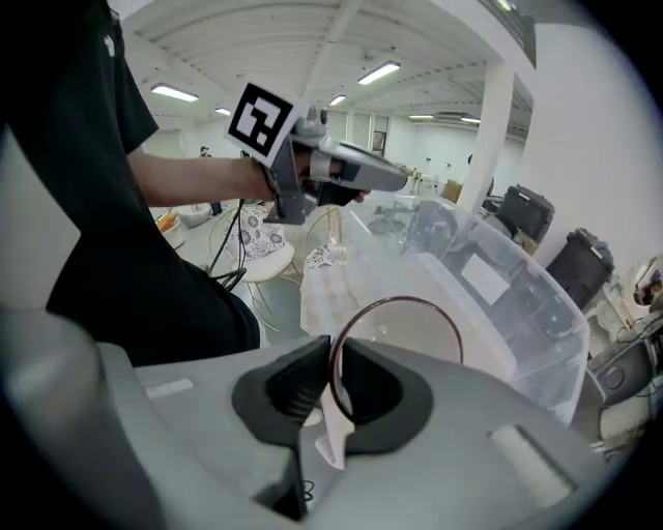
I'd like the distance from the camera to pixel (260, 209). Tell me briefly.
From the lens, pixel (260, 209) is about 39.5 inches away.
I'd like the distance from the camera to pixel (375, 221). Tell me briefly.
From the lens, pixel (375, 221) is about 20.1 inches away.
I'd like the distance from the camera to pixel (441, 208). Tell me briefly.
From the lens, pixel (441, 208) is about 20.0 inches away.
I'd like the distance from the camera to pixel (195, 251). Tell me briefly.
From the lens, pixel (195, 251) is about 89.3 inches away.
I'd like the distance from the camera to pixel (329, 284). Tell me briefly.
From the lens, pixel (329, 284) is about 22.6 inches away.
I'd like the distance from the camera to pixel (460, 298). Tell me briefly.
From the lens, pixel (460, 298) is about 19.9 inches away.
